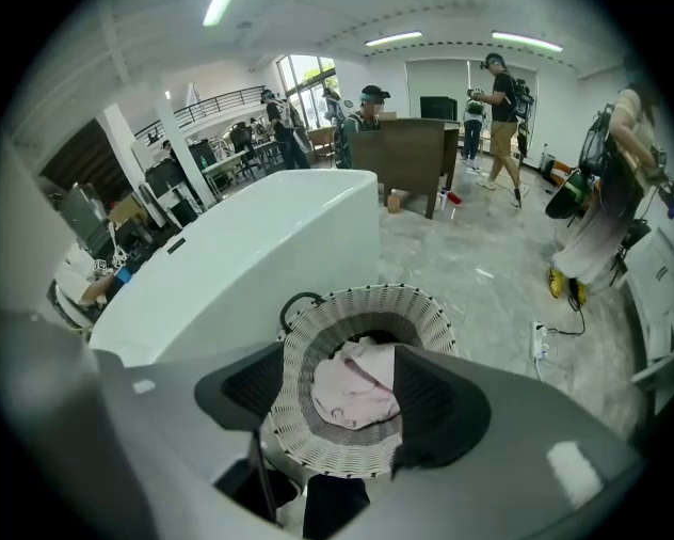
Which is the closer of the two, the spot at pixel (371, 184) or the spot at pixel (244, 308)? spot at pixel (244, 308)
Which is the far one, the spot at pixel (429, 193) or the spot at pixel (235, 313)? spot at pixel (429, 193)
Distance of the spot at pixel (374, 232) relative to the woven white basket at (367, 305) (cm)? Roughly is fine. 29
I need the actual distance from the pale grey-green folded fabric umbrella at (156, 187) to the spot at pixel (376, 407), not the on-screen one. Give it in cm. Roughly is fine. can't see any pale grey-green folded fabric umbrella
